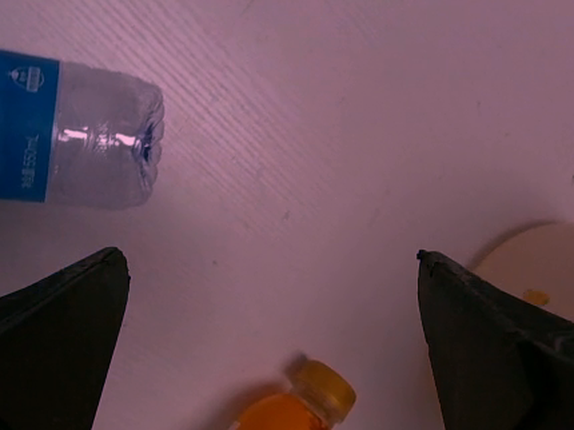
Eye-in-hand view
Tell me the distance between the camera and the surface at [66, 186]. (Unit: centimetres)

The camera sees the surface at [66, 186] at a depth of 22.0cm.

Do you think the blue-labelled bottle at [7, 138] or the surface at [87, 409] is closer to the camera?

Of the two, the blue-labelled bottle at [7, 138] and the surface at [87, 409], the one nearest the camera is the surface at [87, 409].

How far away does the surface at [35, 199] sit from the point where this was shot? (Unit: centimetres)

The camera is separated from the surface at [35, 199] by 22.0cm.

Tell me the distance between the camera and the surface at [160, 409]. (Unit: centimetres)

The depth of the surface at [160, 409] is 31.6cm.

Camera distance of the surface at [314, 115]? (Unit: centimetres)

The camera is separated from the surface at [314, 115] by 31.8cm.

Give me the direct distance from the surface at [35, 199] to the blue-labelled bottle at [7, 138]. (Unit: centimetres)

Taking depth into account, the surface at [35, 199] and the blue-labelled bottle at [7, 138] are 3.2cm apart.

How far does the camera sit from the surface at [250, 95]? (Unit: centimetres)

The surface at [250, 95] has a depth from the camera of 29.8cm.

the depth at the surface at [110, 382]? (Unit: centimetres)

From where the picture was taken, the surface at [110, 382] is about 29.9cm away.

